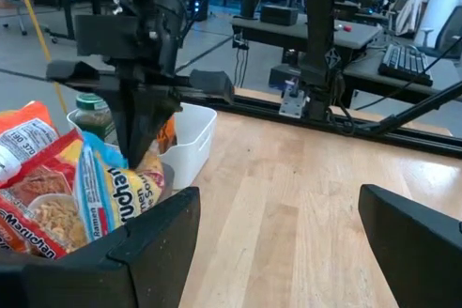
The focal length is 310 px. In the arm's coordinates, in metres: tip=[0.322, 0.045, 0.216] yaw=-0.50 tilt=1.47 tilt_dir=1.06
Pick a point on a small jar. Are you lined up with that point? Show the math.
Small jar: at (93, 119)
Where the gripper would land, going straight down: below the image
Offset right in the image ≈ -0.216 m
Offset up in the image ≈ 0.301 m
Image right, in the arm's axes = (cos(yaw), sin(yaw)) = (cos(-0.50), sin(-0.50)) = (0.878, -0.479)
Image up, in the arm's axes = (-sin(yaw), cos(yaw)) = (0.479, 0.878)
Move = offset right · image right + offset up · image up = -0.216 · (0.878, -0.479) + 0.301 · (0.479, 0.878) = (-0.045, 0.368) m
New position = tip + move = (0.322, 0.045) + (-0.045, 0.368) = (0.277, 0.413) m
Distance to move = √((-0.045)² + 0.368²) = 0.371 m
Lined up (within 0.02 m)? 0.371 ≥ 0.02, so no
